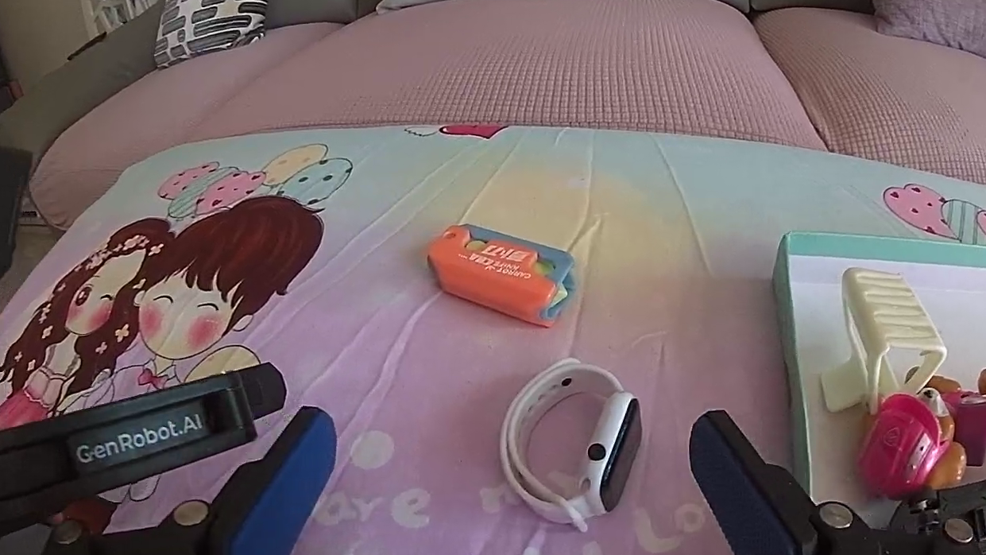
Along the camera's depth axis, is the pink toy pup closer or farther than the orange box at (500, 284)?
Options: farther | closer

closer

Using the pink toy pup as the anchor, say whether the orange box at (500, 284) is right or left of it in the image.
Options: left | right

left

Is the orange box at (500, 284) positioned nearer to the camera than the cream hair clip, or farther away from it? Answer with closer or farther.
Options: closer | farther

farther

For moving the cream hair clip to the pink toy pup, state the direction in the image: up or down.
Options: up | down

down

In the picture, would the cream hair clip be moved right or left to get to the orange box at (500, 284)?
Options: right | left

left

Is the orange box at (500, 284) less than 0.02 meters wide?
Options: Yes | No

No

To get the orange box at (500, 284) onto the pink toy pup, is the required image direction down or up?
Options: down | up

down

